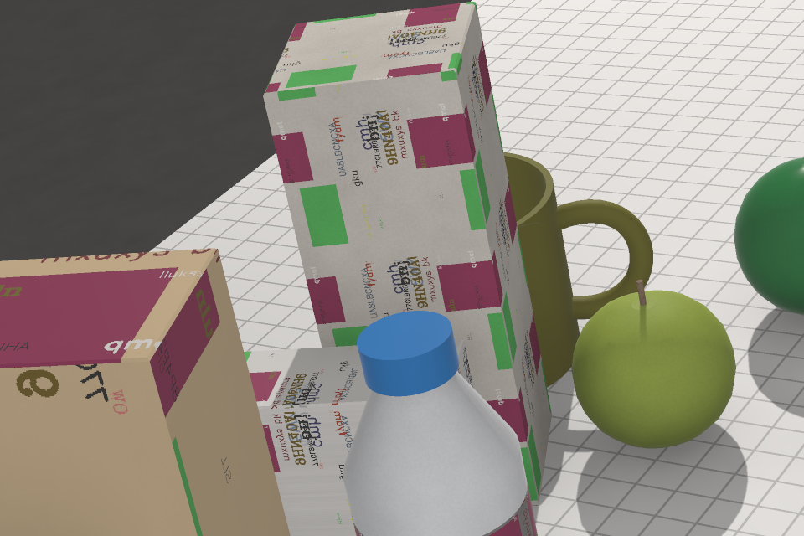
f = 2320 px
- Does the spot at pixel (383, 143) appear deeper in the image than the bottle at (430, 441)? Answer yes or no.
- yes
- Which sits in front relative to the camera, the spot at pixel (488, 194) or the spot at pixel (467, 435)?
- the spot at pixel (467, 435)
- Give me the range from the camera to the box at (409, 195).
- 83.4 cm
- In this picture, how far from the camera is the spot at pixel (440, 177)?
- 82.9 cm
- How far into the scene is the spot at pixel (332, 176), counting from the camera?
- 83.5 cm
